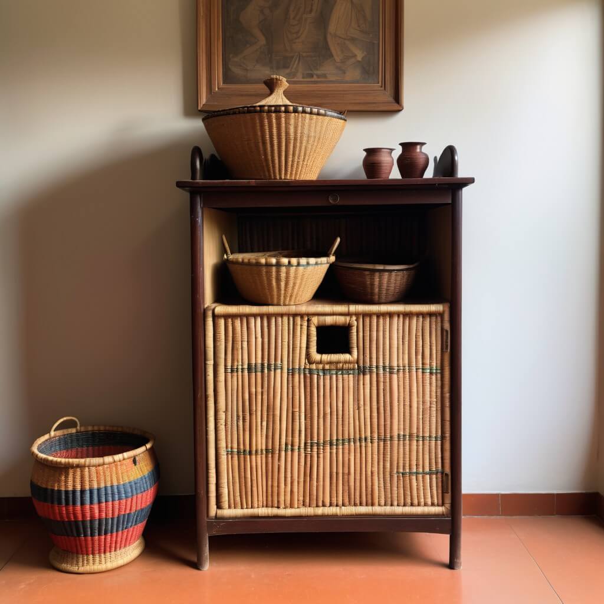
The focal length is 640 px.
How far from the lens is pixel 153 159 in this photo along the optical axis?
7.77 ft

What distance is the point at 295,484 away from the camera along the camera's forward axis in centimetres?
202

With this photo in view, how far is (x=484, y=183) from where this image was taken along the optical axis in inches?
93.2

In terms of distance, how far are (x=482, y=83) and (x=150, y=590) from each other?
6.77ft

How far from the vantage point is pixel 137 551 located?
2139 millimetres

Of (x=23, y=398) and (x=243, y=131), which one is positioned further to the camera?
(x=23, y=398)

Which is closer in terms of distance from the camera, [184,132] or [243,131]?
[243,131]

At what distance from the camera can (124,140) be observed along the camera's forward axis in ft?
7.74

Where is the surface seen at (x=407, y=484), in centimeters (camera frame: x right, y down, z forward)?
(34, 58, 203)

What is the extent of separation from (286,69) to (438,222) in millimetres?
791

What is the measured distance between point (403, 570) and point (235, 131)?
149 centimetres

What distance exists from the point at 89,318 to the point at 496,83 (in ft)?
5.74

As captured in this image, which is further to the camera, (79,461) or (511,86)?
(511,86)

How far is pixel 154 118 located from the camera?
92.7 inches

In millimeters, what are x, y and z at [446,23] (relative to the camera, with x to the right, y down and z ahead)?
(525, -1012, 2318)

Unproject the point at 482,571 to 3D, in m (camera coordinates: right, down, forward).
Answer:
(0.57, 0.86, 2.03)

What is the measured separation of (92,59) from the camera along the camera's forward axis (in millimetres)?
2330

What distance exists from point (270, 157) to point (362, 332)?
0.61 m

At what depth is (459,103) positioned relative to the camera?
7.70 ft

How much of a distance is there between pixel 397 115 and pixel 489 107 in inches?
13.3

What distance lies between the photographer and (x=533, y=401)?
2.43 meters
